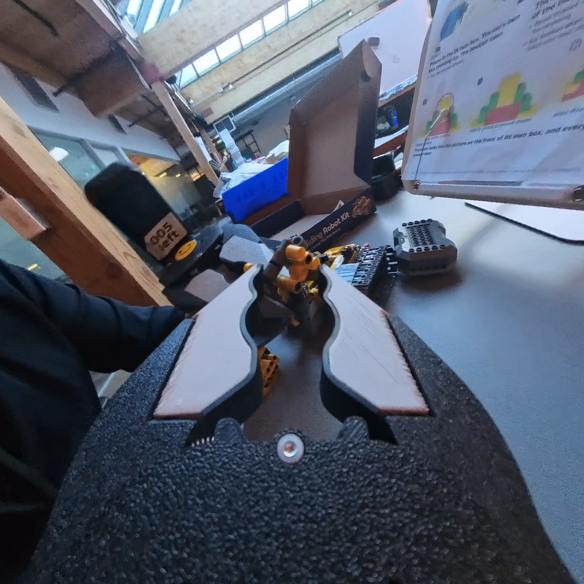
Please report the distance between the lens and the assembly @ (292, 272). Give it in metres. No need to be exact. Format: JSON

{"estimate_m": 0.12}

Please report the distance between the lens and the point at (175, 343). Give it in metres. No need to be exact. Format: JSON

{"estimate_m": 0.08}

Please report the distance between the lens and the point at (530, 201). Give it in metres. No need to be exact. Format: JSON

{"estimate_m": 0.23}

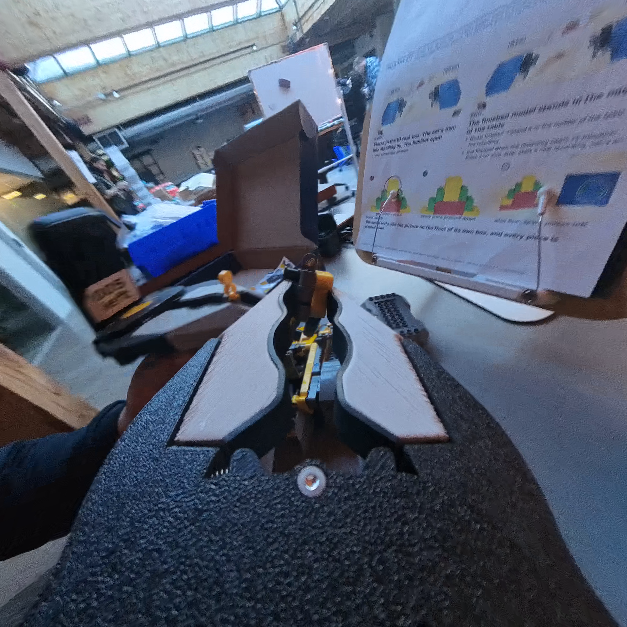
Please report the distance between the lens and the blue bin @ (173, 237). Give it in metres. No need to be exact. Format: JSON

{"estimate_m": 0.70}

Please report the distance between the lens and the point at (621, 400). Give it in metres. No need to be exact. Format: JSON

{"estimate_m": 0.21}

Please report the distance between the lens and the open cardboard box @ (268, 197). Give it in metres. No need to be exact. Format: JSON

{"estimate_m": 0.62}

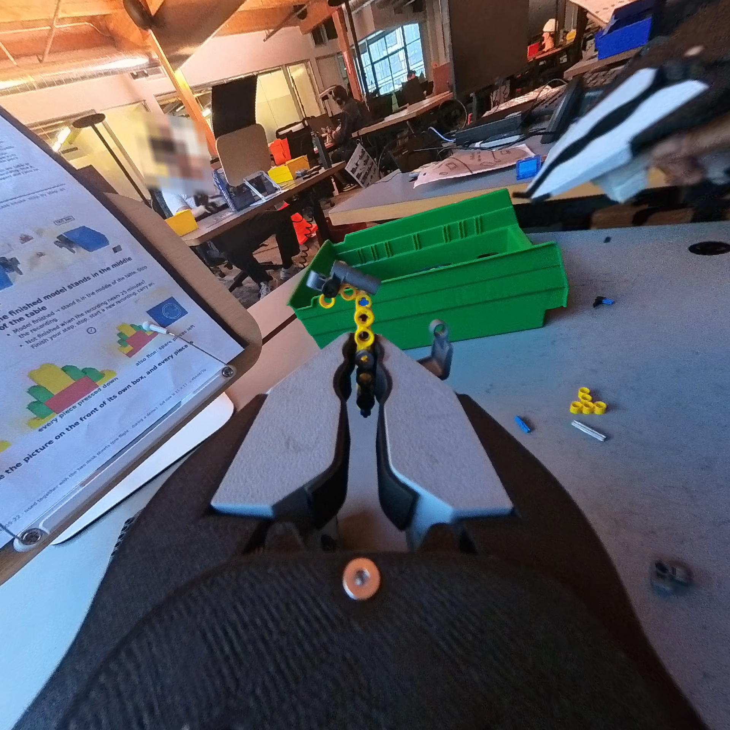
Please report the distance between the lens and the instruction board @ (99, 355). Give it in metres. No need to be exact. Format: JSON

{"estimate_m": 0.29}

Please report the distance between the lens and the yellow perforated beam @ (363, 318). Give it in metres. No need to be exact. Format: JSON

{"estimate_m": 0.14}

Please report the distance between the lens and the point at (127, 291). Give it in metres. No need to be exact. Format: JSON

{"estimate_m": 0.31}

